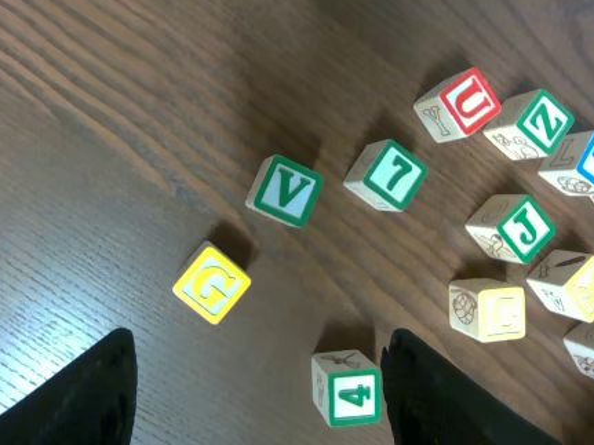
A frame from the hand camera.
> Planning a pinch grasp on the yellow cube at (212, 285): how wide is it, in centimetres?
It's about 3 cm across.
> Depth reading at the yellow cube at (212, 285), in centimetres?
Approximately 23 cm.
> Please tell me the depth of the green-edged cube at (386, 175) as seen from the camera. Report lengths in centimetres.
I'd estimate 24 cm.
